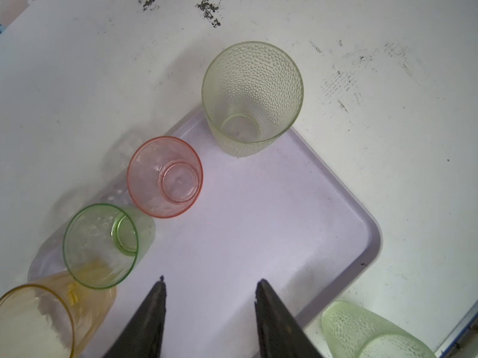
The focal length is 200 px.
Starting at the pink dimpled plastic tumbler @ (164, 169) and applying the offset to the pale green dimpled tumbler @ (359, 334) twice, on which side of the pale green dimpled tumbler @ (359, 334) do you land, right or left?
Right.
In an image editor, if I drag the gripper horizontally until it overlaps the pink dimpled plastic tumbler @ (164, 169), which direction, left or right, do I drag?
Left.
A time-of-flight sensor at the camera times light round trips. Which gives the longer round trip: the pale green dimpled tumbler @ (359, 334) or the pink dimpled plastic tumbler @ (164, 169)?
The pink dimpled plastic tumbler.
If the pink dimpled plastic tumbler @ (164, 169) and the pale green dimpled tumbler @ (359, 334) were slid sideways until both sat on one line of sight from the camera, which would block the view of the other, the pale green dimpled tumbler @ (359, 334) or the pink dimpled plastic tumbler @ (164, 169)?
The pale green dimpled tumbler.
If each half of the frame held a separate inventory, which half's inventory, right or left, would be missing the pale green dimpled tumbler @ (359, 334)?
Left.
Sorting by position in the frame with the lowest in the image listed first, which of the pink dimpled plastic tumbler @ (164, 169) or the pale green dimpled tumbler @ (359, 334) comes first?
The pale green dimpled tumbler.
